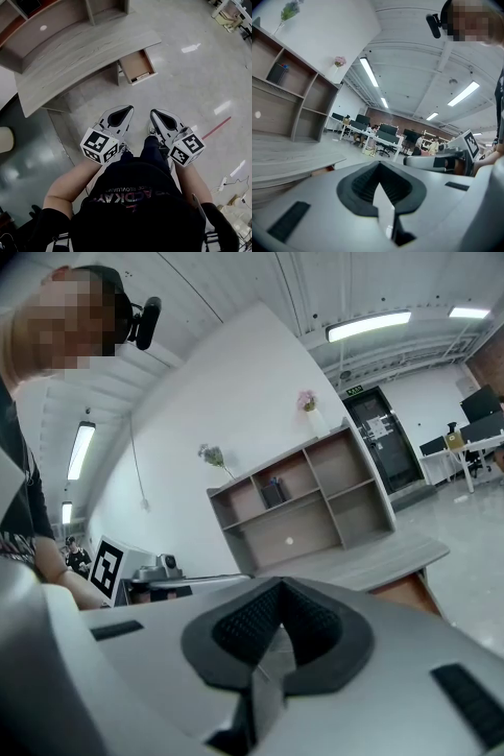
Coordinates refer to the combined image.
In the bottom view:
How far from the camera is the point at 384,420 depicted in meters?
2.36

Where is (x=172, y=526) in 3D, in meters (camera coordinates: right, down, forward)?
(-0.721, 0.205, 1.391)

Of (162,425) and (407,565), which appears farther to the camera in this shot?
(162,425)

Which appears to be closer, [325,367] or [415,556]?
[415,556]

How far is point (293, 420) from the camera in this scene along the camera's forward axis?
2.732ft

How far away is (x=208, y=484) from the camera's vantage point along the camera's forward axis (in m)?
1.15

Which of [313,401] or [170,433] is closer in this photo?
[313,401]

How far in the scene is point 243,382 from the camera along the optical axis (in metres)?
0.95

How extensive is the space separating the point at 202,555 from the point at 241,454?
83.5 centimetres

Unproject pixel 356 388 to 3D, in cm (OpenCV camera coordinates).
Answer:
(176.0, -209.4, 200.9)

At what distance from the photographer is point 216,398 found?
1.06 m

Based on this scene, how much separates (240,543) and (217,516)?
8.96 inches

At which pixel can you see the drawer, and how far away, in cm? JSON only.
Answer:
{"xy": [407, 595], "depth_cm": 32.2}

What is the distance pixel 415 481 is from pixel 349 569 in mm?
3470

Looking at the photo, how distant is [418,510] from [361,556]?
2541 mm

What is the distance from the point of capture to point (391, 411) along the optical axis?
219.2cm

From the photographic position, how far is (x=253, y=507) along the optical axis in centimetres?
99.2

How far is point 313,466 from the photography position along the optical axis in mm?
792
